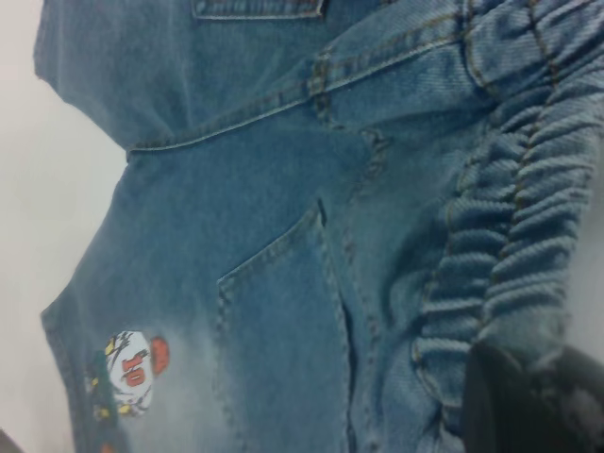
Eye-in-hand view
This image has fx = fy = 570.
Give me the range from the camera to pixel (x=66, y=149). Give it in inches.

Approx. 21.7 inches

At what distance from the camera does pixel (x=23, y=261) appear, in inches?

Approx. 24.7 inches

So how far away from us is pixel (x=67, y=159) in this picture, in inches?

Approx. 21.7 inches

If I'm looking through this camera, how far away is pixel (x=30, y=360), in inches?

Approx. 24.7 inches

